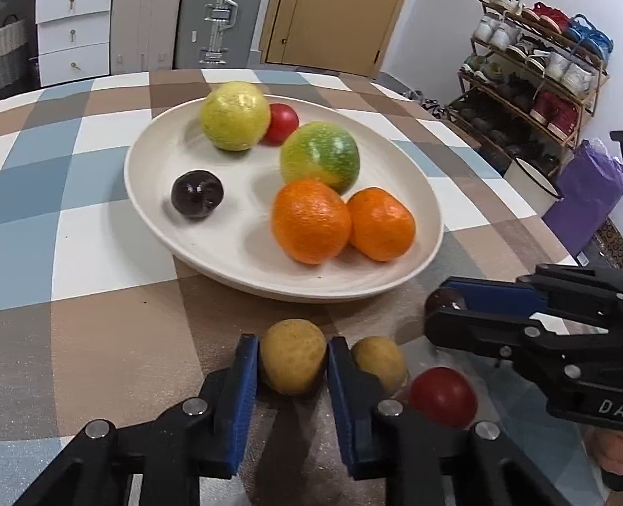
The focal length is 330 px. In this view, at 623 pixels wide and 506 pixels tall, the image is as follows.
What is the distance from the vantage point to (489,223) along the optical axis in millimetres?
304

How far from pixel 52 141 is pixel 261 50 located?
7.977 feet

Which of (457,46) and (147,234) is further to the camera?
(457,46)

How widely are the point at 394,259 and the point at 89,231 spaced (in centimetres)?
19.6

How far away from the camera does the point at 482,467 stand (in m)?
0.054

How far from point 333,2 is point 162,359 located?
2.810 meters

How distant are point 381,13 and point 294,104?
9.313 ft

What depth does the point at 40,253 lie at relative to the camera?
5.70 inches

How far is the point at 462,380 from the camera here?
133 millimetres

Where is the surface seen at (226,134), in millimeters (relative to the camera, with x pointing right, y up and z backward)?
(-62, 88, -223)

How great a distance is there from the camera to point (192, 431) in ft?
0.223

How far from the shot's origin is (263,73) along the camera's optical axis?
420mm

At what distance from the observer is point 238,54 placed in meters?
1.441

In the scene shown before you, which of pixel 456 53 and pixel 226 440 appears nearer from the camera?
pixel 226 440

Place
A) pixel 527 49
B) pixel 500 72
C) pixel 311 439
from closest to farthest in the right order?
pixel 311 439
pixel 527 49
pixel 500 72

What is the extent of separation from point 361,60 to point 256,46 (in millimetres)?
1004

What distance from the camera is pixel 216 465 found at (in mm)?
63

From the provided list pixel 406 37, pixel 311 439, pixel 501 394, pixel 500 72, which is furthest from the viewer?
pixel 406 37

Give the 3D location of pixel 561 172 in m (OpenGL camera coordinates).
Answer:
(1.217, 0.393, -1.193)

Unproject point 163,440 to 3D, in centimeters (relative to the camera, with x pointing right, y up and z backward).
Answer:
(-3.4, -4.4, -6.1)

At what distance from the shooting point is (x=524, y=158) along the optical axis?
4.522 ft

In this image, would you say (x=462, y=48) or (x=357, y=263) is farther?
(x=462, y=48)

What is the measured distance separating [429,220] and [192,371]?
0.604 ft
